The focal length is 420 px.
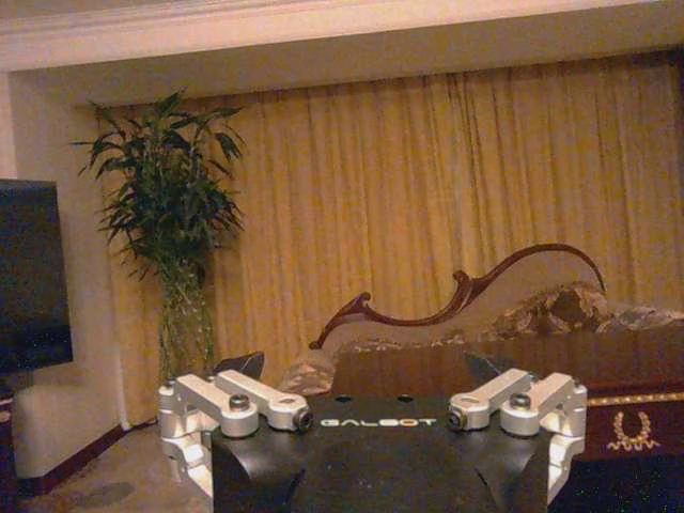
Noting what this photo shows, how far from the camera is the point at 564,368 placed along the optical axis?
3.061 ft

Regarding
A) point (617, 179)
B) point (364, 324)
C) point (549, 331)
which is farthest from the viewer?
point (617, 179)

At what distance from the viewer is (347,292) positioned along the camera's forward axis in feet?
9.80

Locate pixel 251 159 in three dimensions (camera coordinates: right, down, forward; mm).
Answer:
(-657, -728, 3004)

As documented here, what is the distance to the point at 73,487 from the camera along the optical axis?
2294 millimetres

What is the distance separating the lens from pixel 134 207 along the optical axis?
2242 mm

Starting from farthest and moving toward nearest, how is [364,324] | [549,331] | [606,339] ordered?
[364,324]
[549,331]
[606,339]

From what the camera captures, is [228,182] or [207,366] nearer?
[207,366]

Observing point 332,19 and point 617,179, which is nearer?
point 332,19

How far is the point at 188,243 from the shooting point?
231.9cm

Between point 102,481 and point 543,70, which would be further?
point 543,70

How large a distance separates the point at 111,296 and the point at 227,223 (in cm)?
109.3

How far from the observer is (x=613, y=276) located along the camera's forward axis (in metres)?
2.95

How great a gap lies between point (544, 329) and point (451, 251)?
0.98 meters

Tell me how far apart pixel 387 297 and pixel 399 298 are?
8.4cm

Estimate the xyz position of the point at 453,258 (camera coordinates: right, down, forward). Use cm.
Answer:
(77.2, -2.5, 295.6)

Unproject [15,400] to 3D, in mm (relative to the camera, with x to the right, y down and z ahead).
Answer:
(-1753, 741, 2229)

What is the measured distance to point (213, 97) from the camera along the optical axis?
9.837ft

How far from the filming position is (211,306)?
9.749 ft

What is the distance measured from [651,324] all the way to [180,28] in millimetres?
2636

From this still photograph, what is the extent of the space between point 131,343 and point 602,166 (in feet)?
11.68

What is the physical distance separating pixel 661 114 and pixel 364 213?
7.191ft

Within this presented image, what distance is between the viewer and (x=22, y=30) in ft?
7.34
